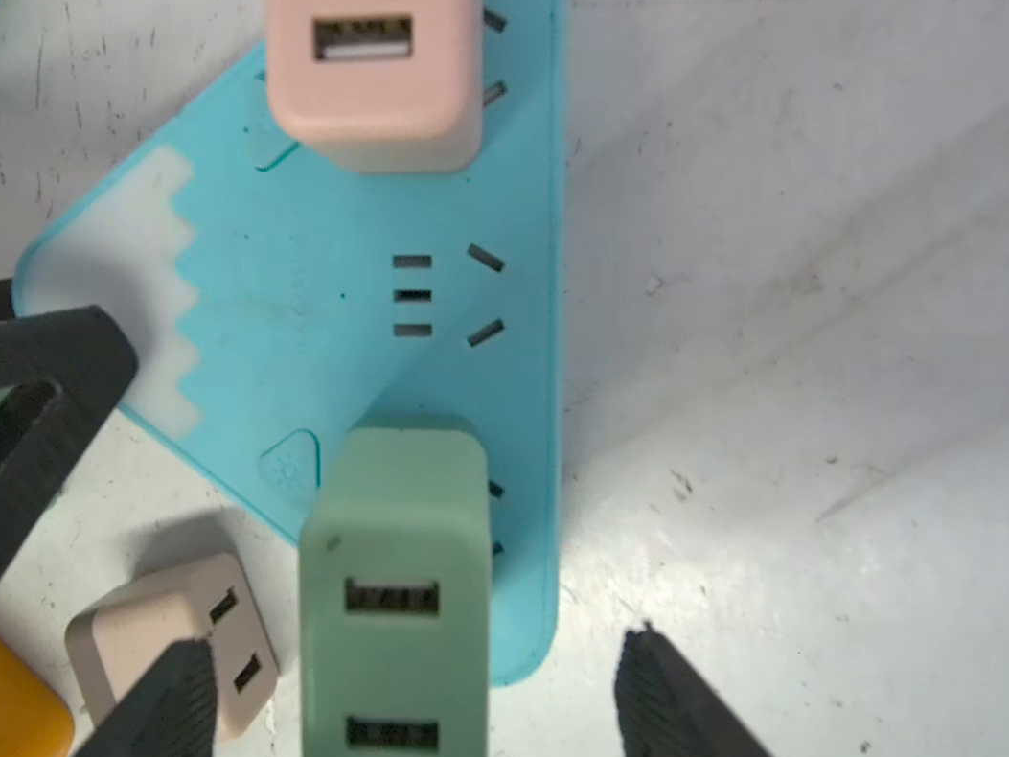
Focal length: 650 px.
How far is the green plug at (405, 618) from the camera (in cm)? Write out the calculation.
Real size ≈ 2.5 cm
Endpoints: (301, 618), (489, 618)
Size in pixels = 489 - 301 = 188 px
Distance = focal length × real size / size in pixels = 650 × 2.5 / 188 = 8.6 cm
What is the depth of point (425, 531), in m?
0.08
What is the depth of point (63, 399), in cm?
12.4
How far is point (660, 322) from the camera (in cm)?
14.6
